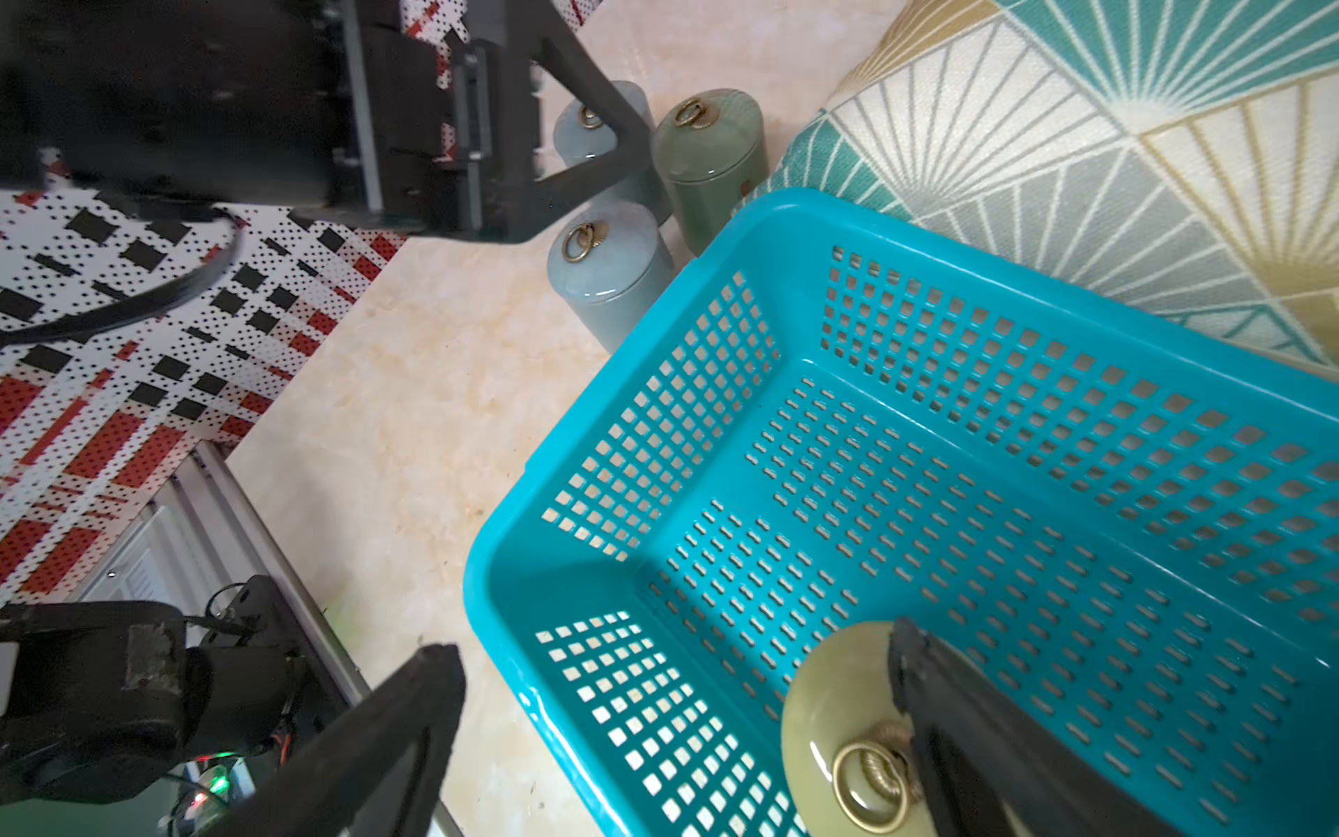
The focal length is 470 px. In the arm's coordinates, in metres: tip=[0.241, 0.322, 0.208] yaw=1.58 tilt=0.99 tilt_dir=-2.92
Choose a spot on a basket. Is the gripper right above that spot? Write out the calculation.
Basket: pixel (674, 434)
Going straight down, the gripper lands at: (778, 683)
Error right in the image: about -0.044 m
Error up in the image: about 0.122 m
Image right, in the arm's axes = (cos(yaw), sin(yaw)) = (cos(1.58), sin(1.58)) = (-0.009, 1.000)
Image up, in the arm's axes = (-sin(yaw), cos(yaw)) = (-1.000, -0.009)
Move = error right * image right + error up * image up = -0.044 * (-0.009, 1.000) + 0.122 * (-1.000, -0.009) = (-0.122, -0.045) m
Target = tip + move = (0.241, 0.322) + (-0.122, -0.045) = (0.119, 0.277) m
Distance to move = sqrt((-0.122)^2 + (-0.045)^2) = 0.130 m
Lined up (within 0.02 m)? 0.130 >= 0.02, so no
